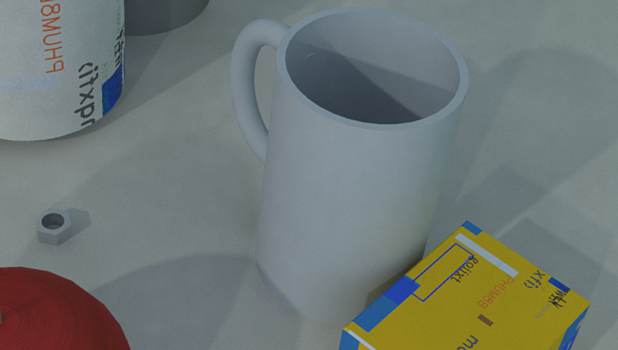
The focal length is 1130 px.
Query: is the spot at (22, 107) closer than 30in to the camera
Return a boolean.
Result: true
Query: What's the length of the vector from the nut at pixel (52, 219) to the spot at (486, 275), in inches? Leave out the unit.
Result: 6.7
Query: Find the difference in distance from the camera, the spot at (537, 252) versus the spot at (374, 242). Measure in inches. Leave out the unit.
Result: 2.7
Query: How far from the camera would you say the nut at pixel (52, 219) is, in inches? Leave out the unit.
Result: 17.5
